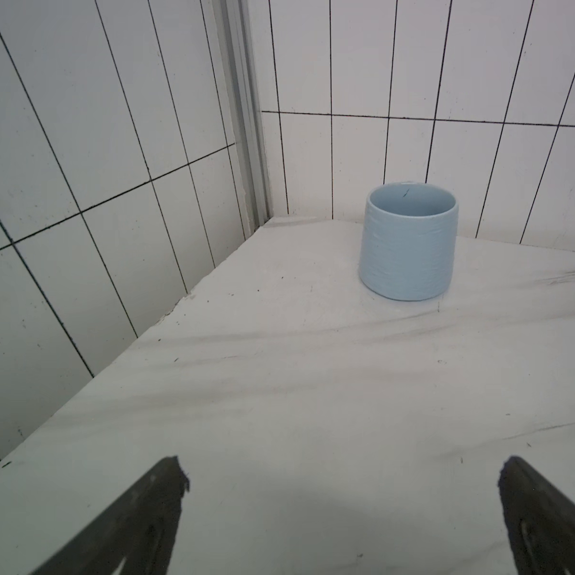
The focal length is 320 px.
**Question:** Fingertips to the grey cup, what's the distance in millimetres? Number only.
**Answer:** 240

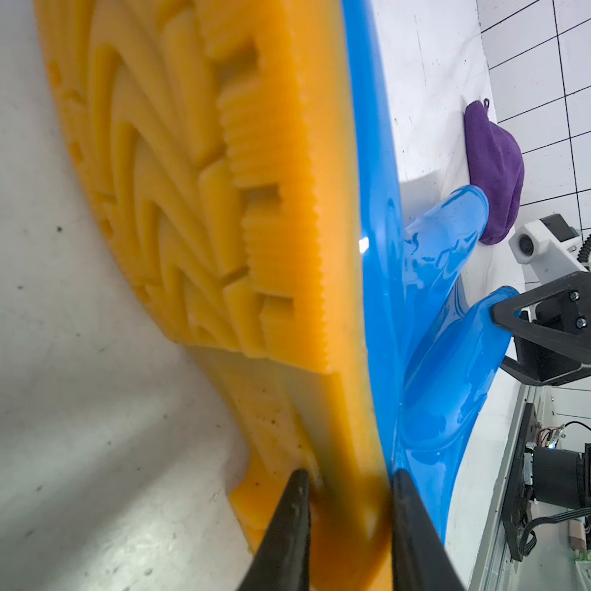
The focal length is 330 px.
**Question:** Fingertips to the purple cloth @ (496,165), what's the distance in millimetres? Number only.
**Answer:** 387

